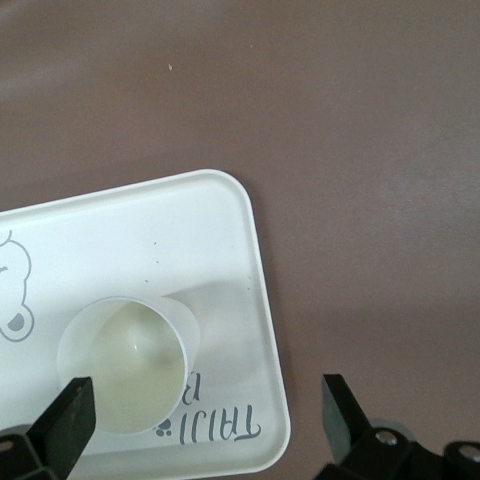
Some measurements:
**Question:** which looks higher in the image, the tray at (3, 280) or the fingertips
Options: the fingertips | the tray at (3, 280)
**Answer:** the tray at (3, 280)

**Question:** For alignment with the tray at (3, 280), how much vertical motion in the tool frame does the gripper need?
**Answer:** Up by 1.1 cm.

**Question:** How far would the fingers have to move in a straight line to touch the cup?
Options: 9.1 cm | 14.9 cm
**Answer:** 14.9 cm

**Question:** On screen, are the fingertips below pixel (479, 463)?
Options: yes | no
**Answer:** no

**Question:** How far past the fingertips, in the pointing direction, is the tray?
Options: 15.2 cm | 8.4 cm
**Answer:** 15.2 cm

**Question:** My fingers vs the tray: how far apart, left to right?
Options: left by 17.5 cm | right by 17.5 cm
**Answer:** left by 17.5 cm

